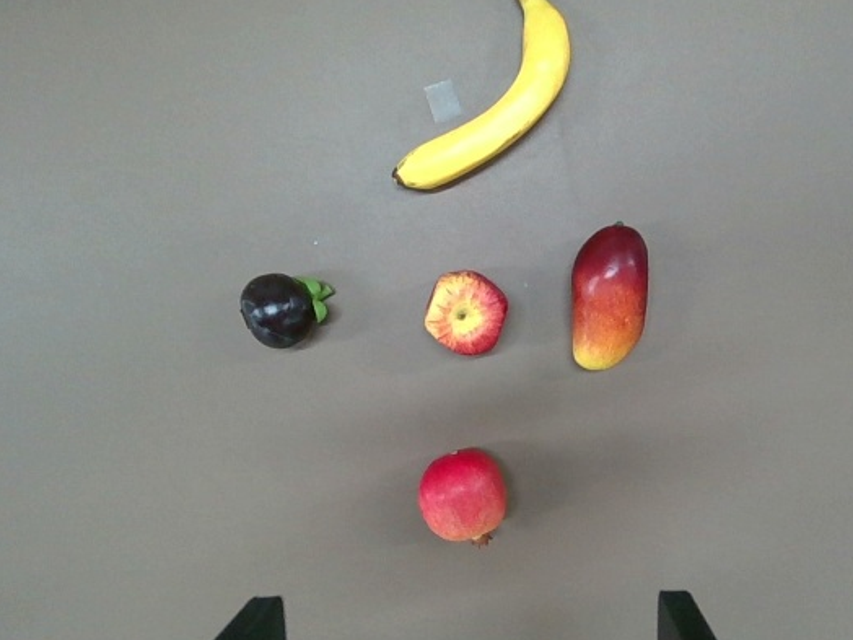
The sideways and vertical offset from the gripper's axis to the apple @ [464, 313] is 3.2 cm to the left and 7.6 cm up.
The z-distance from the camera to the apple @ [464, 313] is 50.6 cm.
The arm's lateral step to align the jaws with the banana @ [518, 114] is 1.1 cm to the right.
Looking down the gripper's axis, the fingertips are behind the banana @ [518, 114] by 35.9 cm.
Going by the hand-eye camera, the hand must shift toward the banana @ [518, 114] up.
